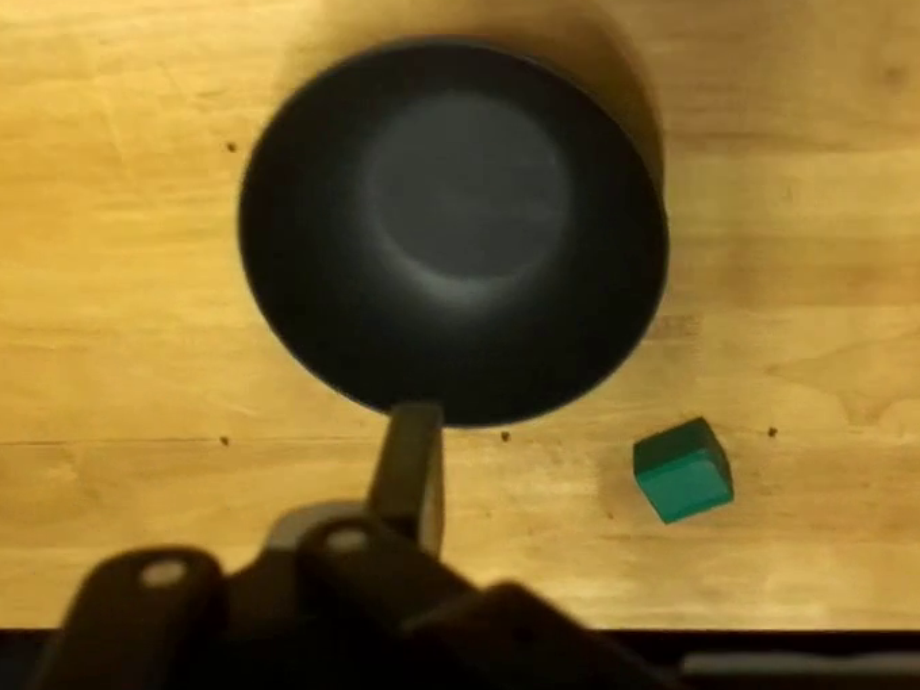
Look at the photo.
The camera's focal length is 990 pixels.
Where along the depth axis is the small dark green block near (679, 456), counting from the camera? 560 millimetres.
Teleop here, how wide is the small dark green block near (679, 456) so I can set the jaws? 51 millimetres.
